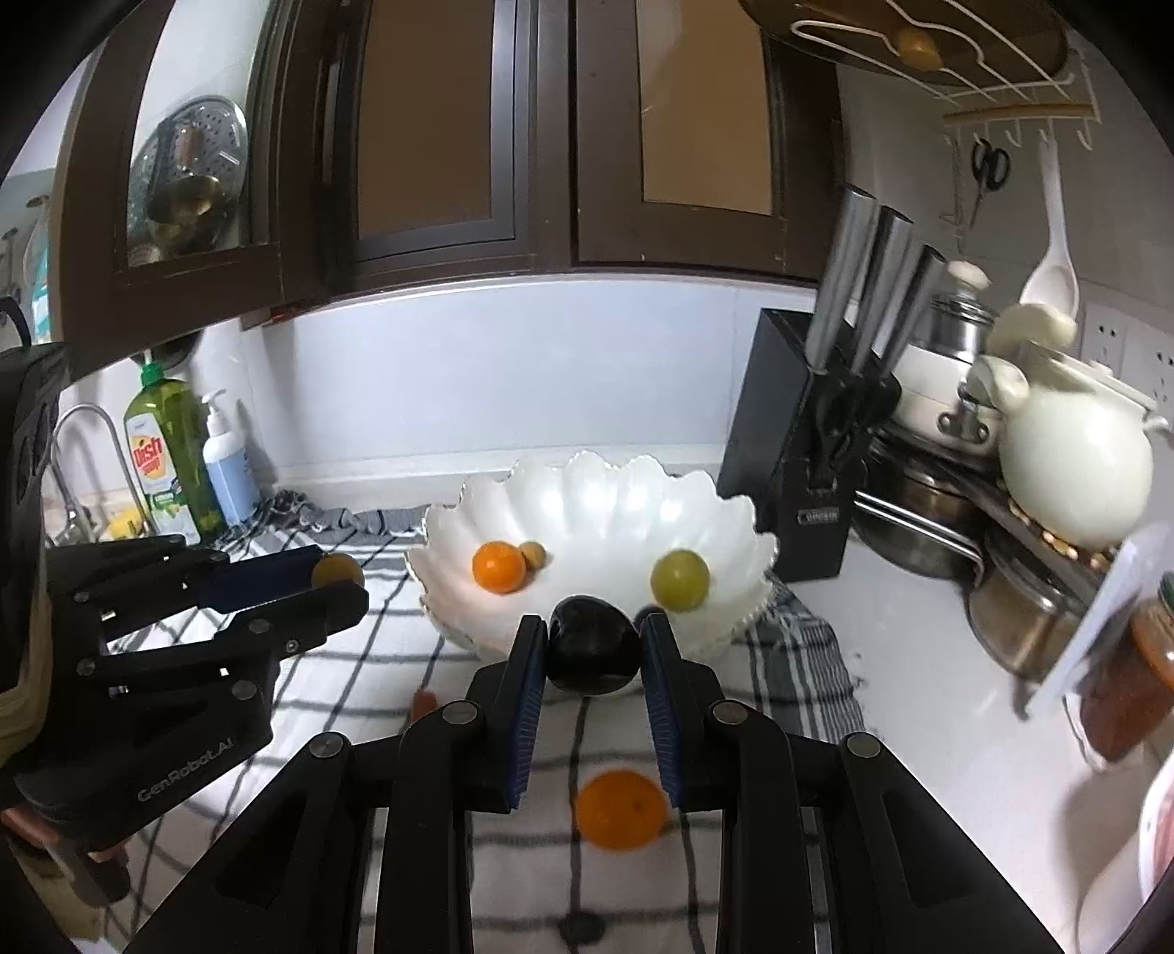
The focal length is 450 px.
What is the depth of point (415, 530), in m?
0.456
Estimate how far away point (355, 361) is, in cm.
43.2
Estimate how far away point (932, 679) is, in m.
0.262
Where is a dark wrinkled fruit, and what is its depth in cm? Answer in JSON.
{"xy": [593, 654], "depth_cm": 11.0}
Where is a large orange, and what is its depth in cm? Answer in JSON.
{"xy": [621, 809], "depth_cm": 18.2}
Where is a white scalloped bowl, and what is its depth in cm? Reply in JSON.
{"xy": [605, 521], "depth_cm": 44.3}
